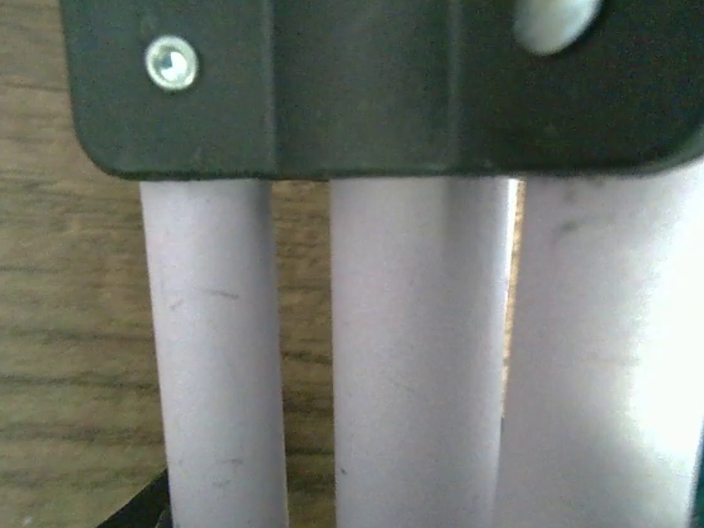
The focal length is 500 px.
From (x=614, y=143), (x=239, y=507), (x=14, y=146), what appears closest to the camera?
(x=614, y=143)

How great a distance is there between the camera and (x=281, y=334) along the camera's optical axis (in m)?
0.100

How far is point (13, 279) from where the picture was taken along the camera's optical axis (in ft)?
0.279

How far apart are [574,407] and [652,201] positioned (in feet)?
0.066

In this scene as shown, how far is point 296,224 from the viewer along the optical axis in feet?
0.326

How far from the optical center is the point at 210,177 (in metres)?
0.051

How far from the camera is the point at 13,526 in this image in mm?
87

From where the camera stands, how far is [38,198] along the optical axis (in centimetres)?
8.5

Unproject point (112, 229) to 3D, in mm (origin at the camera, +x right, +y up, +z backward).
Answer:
(-43, 6, -89)

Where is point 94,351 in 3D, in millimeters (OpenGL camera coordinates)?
(-46, -16, -89)

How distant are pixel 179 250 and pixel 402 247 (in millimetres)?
25

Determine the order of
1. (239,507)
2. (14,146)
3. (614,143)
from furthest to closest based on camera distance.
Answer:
(14,146) > (239,507) > (614,143)

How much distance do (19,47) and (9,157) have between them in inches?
0.73

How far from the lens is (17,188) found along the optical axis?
0.084 meters

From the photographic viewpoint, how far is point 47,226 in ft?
0.282

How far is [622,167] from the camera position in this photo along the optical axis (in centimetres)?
4.0

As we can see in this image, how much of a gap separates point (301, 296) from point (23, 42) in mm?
66

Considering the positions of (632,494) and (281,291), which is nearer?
(632,494)

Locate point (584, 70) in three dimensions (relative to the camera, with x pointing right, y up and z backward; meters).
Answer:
(0.019, 0.016, -0.040)

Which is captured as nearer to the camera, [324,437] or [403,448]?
[403,448]

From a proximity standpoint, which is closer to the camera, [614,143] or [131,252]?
[614,143]

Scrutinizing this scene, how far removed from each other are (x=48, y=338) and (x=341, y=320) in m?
0.061

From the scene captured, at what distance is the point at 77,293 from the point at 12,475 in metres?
0.034
